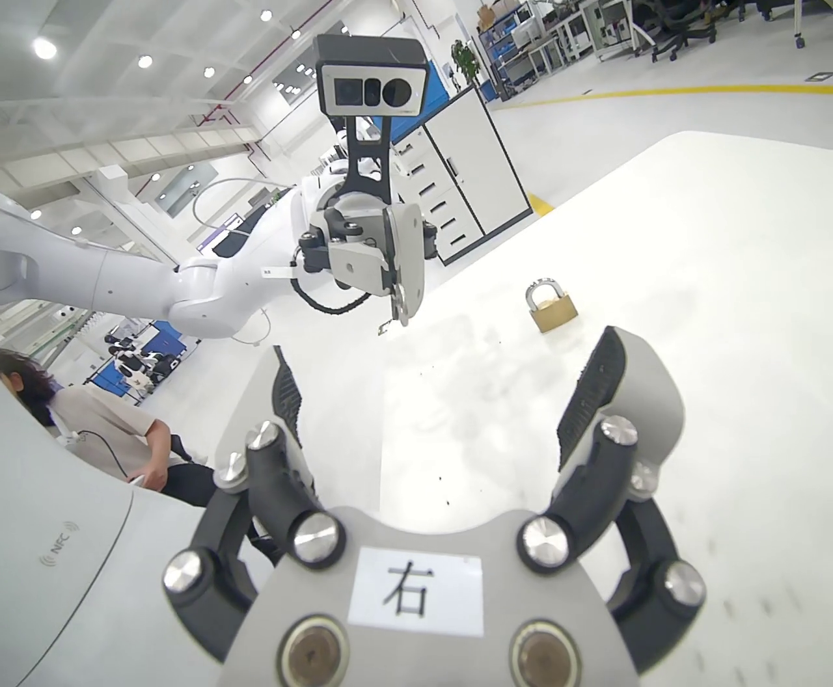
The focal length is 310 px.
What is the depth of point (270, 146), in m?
5.437
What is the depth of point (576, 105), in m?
3.420
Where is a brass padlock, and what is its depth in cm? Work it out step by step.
Pixel: (550, 313)
Edges: (530, 312), (566, 294)
Apparent size = sqrt((566 - 530)^2 + (312 - 294)^2) = 40 px
Actual size: about 4.1 cm
Distance from the camera = focal length * actual size / apparent size = 310 * 4.1 / 40 = 31.8 cm
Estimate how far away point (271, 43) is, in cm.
488.6
